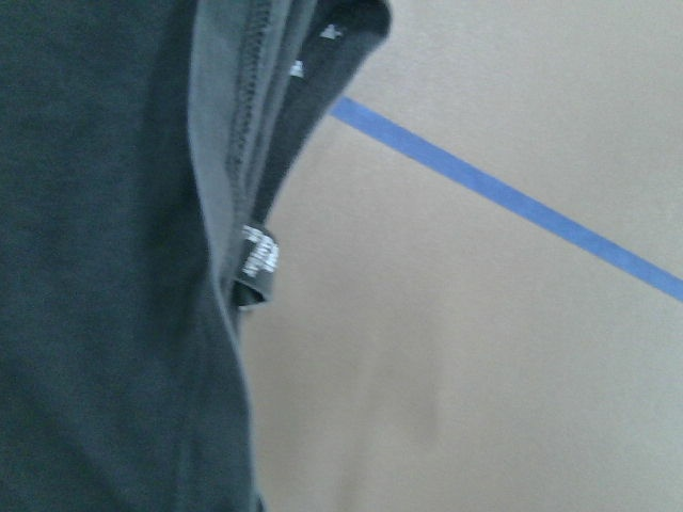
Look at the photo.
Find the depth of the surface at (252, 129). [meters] Around 0.163 meters.
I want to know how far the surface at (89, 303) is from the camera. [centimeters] Around 14.3 centimeters.
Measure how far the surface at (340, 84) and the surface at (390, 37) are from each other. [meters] Around 0.038 meters.
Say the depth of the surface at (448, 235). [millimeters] Around 200 millimeters.
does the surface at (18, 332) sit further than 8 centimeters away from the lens Yes.
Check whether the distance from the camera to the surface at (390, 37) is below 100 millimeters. No.
